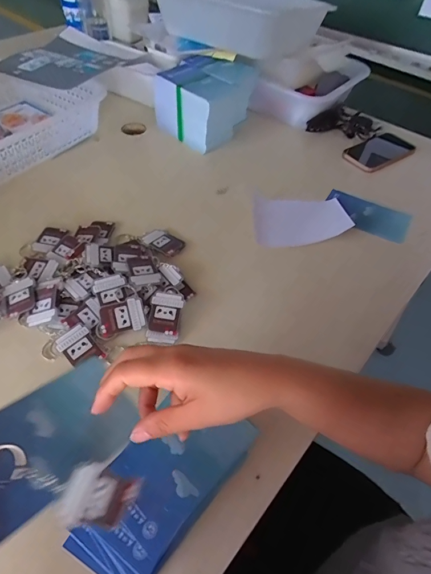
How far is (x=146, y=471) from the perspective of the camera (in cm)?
31.7

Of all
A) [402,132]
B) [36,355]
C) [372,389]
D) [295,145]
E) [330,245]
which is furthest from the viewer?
[295,145]

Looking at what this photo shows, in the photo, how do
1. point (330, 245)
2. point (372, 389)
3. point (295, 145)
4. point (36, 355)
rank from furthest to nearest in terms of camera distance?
point (295, 145) → point (330, 245) → point (36, 355) → point (372, 389)

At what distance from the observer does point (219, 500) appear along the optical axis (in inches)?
13.05

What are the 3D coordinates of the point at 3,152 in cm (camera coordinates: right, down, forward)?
(-32.8, -20.8, 55.5)

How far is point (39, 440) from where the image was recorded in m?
0.263

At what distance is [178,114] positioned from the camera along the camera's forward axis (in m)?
0.667

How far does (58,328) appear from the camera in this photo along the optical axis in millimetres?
423

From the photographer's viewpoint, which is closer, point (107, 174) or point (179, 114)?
point (179, 114)

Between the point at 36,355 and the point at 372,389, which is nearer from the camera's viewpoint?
the point at 372,389

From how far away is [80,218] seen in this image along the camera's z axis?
884 millimetres

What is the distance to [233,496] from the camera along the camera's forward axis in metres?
0.333

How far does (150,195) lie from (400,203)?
709 millimetres

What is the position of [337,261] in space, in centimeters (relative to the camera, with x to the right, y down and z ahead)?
(18.5, -3.9, 54.4)

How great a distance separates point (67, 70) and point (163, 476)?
2.434 feet

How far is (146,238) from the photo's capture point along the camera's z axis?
51.2 cm

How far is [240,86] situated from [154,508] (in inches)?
27.95

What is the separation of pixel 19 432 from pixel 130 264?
0.813ft

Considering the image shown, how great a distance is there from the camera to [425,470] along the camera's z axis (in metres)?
0.345

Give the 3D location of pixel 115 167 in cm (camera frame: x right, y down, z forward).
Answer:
(-22.4, -26.9, 80.7)

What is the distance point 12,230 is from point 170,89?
0.514 m

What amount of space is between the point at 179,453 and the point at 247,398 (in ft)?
0.371

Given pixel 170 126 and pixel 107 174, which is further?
pixel 107 174
